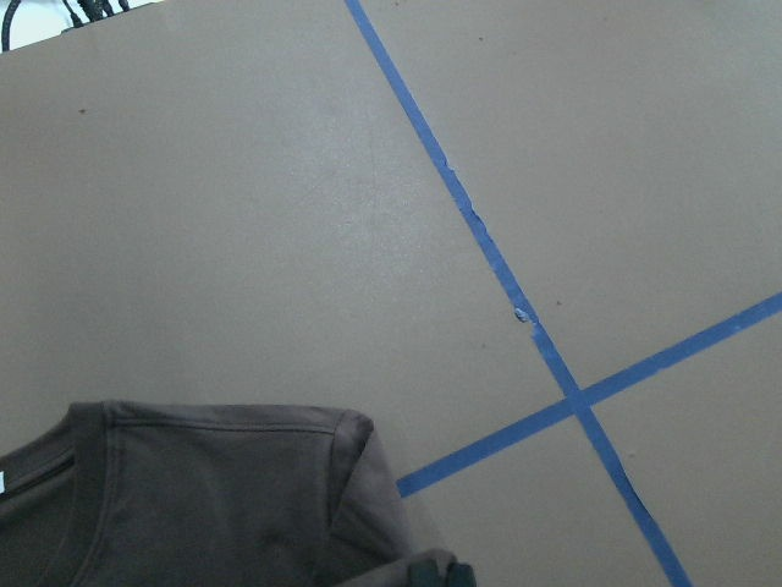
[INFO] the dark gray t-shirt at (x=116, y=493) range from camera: 0.306 m
